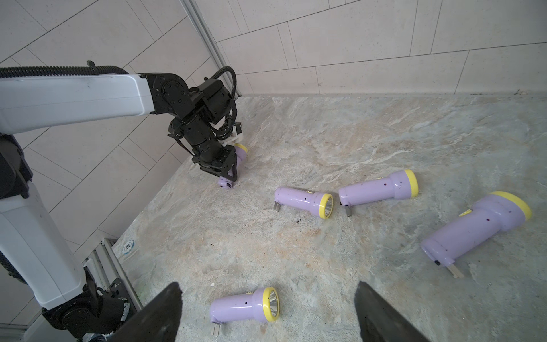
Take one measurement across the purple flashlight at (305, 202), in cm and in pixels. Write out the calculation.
True size ≈ 12.2 cm
Endpoints: (274, 197), (332, 207)
Size in pixels = sqrt((332 - 274)^2 + (207 - 197)^2) = 59 px
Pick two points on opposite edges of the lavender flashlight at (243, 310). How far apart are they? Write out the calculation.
True size ≈ 12.9 cm
Endpoints: (210, 319), (279, 301)
Size in pixels = sqrt((279 - 210)^2 + (319 - 301)^2) = 71 px
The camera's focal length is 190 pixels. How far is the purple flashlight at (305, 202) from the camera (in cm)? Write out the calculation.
Depth = focal length * true size / size in pixels = 190 * 12.2 / 59 = 39.3 cm
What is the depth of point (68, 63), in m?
0.507
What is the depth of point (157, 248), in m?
0.536
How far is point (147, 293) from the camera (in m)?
0.464
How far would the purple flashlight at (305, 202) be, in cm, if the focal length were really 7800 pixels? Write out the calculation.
Depth = focal length * true size / size in pixels = 7800 * 12.2 / 59 = 1612.9 cm
